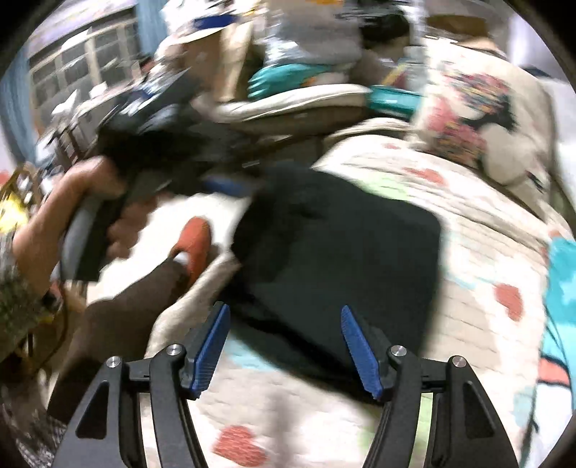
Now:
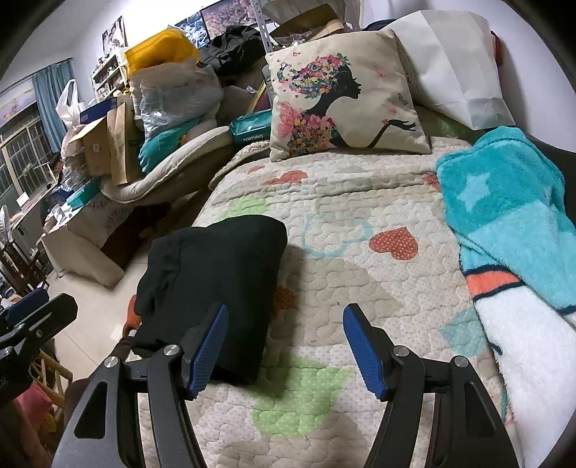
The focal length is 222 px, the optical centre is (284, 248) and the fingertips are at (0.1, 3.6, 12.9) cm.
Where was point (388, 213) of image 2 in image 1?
[510, 266]
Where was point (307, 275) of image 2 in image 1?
[443, 298]
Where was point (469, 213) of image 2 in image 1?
[564, 306]
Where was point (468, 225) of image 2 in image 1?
[559, 315]
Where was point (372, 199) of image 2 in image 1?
[501, 245]
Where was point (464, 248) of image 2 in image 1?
[549, 333]
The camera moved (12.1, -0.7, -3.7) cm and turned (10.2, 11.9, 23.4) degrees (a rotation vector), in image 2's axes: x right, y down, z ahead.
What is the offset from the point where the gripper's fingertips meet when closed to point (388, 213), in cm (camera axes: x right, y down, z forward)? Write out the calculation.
In image 1: (510, 266)
Lens distortion: too large to triangulate
Depth ≈ 29.4 cm
Right of the camera ≈ 14.9 cm
Down from the camera ≈ -5.0 cm
Offset = (right, down, depth) - fingertips = (14.9, -5.0, 29.4) - (0.1, 3.6, 12.9) = (14.8, -8.6, 16.5) cm
Between the fingers? no
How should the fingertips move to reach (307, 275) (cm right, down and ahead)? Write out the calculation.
In image 1: (443, 298)
Lens distortion: too large to triangulate
Depth ≈ 25.6 cm
Right of the camera = (x - centre x) · depth / focal length = (307 - 284) · 25.6 / 222 = 2.7 cm
Down from the camera = (y - centre y) · depth / focal length = (275 - 248) · 25.6 / 222 = 3.1 cm
Offset = (right, down, depth) - fingertips = (2.7, 3.1, 25.6) - (0.1, 3.6, 12.9) = (2.6, -0.5, 12.7) cm
Between the fingers? no
